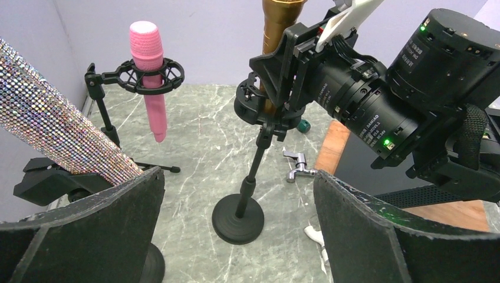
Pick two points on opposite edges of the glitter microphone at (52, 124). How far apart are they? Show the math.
Real size ≈ 3.8 cm
Opposite edges: (32, 146), (72, 104)
Apparent size = √((72 − 32)² + (146 − 104)²) = 58 px
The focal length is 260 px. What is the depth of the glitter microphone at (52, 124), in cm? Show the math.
Depth = focal length × real size / apparent size = 260 × 3.8 / 58 = 17.0 cm
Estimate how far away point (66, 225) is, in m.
0.070
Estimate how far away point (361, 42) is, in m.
0.813
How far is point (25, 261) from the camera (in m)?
0.058
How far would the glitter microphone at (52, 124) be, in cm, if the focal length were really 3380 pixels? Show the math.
Depth = focal length × real size / apparent size = 3380 × 3.8 / 58 = 221.4 cm
